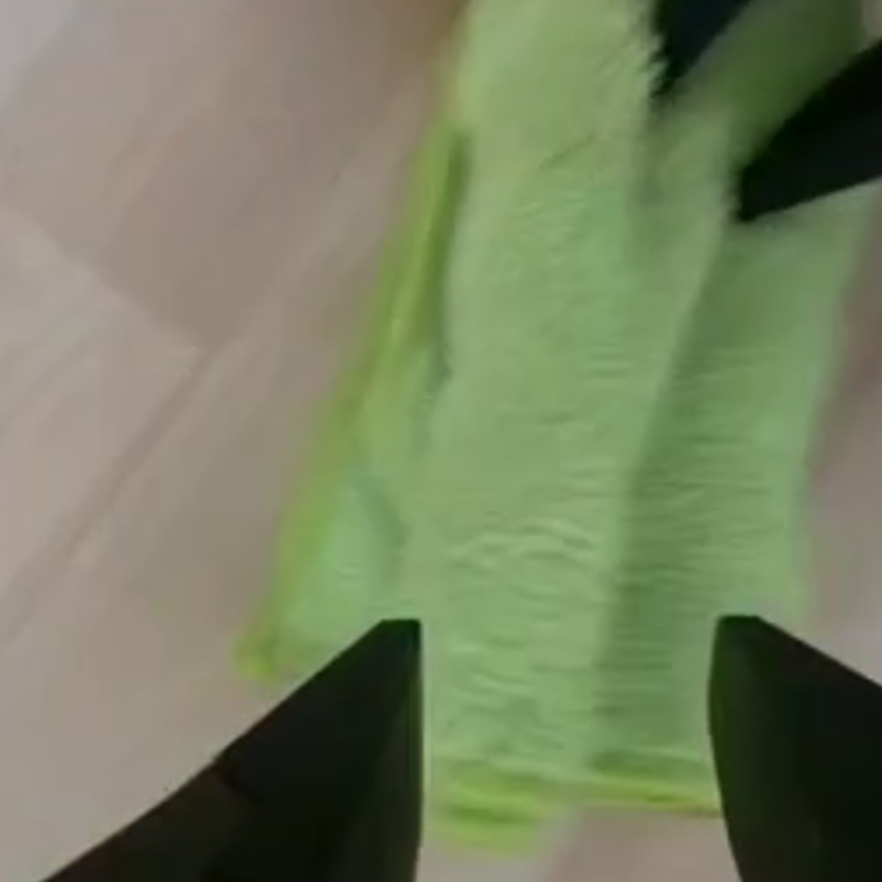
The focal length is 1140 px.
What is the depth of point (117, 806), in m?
0.171
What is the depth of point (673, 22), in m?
0.166
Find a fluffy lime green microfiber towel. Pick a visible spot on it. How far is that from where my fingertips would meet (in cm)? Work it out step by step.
Where the fingertips would meet: at (563, 679), depth ≈ 11.0 cm
Fluffy lime green microfiber towel: at (554, 491), depth ≈ 17.3 cm
Forward = object depth - fingertip depth = 17.3 - 11.0 = 6.3 cm
Right of the fingertips ≈ 0.5 cm
Down from the fingertips ≈ -1.7 cm
Distance = sqrt(forward^2 + right^2 + down^2) = sqrt(6.3^2 + 0.5^2 + (-1.7)^2) = 6.5 cm
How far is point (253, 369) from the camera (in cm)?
17.8
